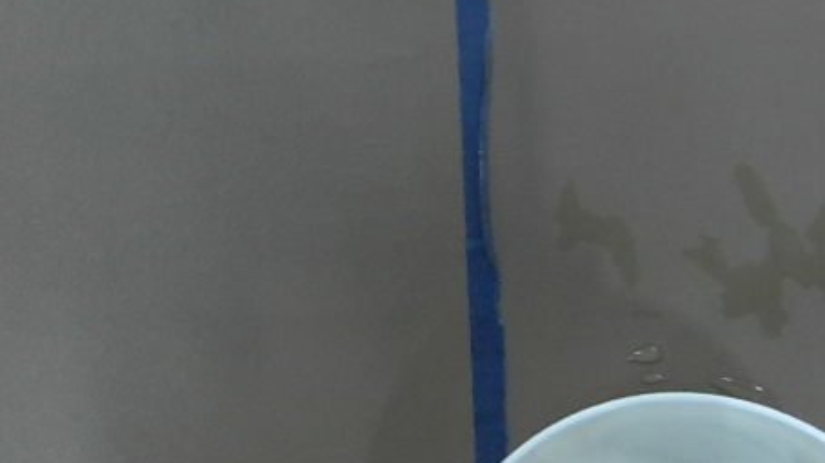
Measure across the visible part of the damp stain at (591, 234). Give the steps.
Actual size ≈ 2.9 cm
Opposite edges: (556, 208), (638, 268)
Size in pixels = √((638 − 556)² + (268 − 208)²) = 102 px
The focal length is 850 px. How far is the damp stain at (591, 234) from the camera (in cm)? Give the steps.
Depth = focal length × actual size ÷ size in pixels = 850 × 2.9 ÷ 102 = 24.2 cm
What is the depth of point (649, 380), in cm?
23.6
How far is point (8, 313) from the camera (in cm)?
26.1
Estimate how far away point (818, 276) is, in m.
0.230
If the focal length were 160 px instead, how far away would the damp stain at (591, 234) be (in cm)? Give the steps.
Depth = focal length × actual size ÷ size in pixels = 160 × 2.9 ÷ 102 = 4.5 cm
